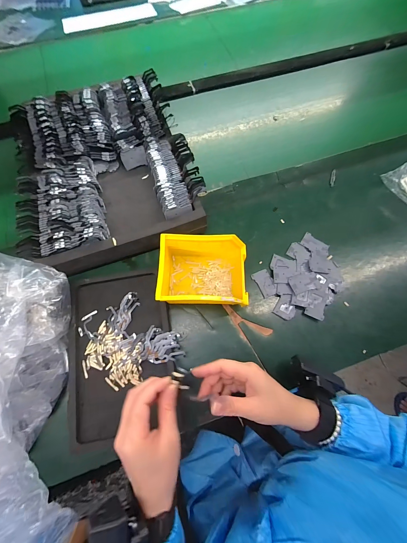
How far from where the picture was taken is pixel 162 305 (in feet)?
1.205

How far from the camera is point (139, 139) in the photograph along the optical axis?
1.496ft

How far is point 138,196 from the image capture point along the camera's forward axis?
1.424 ft

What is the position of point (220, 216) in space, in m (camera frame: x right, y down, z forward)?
(0.032, -0.106, 0.436)

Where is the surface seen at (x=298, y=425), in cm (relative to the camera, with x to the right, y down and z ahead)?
(11.3, 18.4, 26.9)

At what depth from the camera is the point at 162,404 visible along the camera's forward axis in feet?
0.818

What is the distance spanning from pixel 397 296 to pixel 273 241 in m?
0.222

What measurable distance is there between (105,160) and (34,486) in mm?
494

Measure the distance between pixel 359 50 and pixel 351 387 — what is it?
107.8 cm

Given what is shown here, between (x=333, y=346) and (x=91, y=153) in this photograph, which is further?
(x=91, y=153)

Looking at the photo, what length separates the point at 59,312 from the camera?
0.324 meters

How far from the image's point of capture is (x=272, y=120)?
52.0 centimetres

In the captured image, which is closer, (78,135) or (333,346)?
(333,346)

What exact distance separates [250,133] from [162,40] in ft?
1.350

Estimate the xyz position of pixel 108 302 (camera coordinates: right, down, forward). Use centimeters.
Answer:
(-15.7, 5.1, 37.4)

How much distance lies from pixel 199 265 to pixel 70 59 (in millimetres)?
671

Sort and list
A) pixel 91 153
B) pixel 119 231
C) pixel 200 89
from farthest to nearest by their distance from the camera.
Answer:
pixel 200 89 > pixel 91 153 > pixel 119 231

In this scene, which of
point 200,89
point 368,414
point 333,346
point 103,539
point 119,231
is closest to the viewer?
point 103,539

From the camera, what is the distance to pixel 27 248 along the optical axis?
0.359m

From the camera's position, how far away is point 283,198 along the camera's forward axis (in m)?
0.453

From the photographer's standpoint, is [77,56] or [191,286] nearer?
[191,286]

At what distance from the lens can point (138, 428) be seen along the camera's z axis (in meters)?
0.222

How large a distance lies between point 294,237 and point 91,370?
1.351 feet
